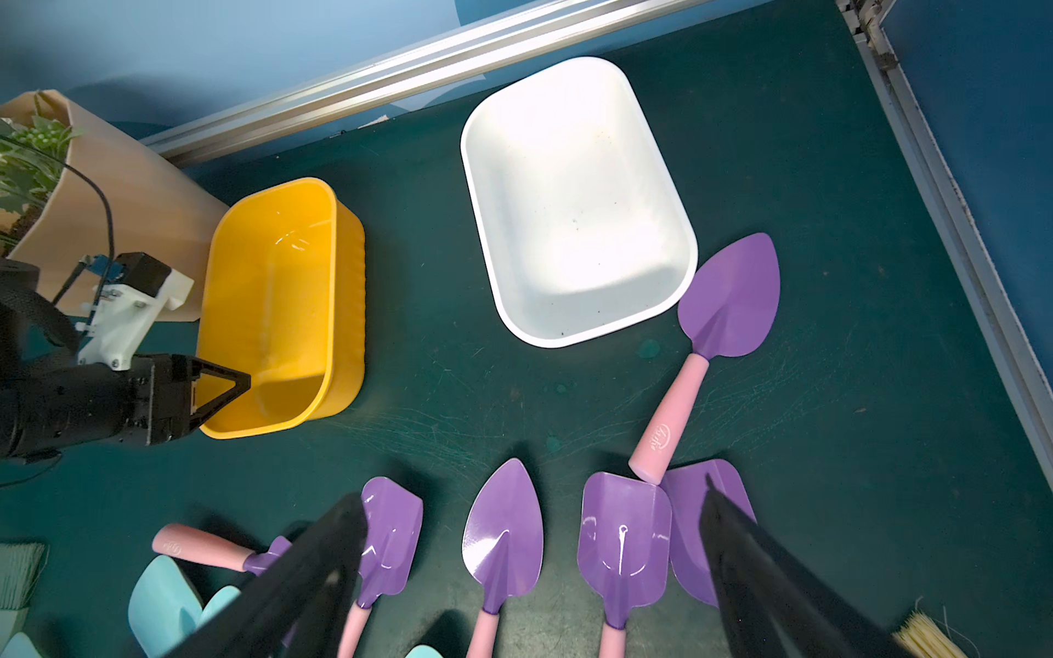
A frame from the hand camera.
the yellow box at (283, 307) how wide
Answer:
approx. 17.0 centimeters
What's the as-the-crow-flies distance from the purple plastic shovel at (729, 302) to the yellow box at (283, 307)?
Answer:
approx. 48.1 centimeters
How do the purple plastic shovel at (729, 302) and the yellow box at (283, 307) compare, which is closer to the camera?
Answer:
the purple plastic shovel
